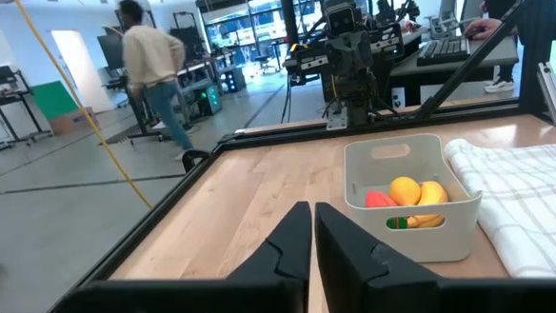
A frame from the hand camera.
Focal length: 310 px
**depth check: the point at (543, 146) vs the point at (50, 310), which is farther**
The point at (543, 146).

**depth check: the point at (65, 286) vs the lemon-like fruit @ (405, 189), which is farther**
The point at (65, 286).

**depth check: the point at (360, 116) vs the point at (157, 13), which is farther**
The point at (157, 13).

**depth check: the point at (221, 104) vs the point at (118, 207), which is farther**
The point at (221, 104).

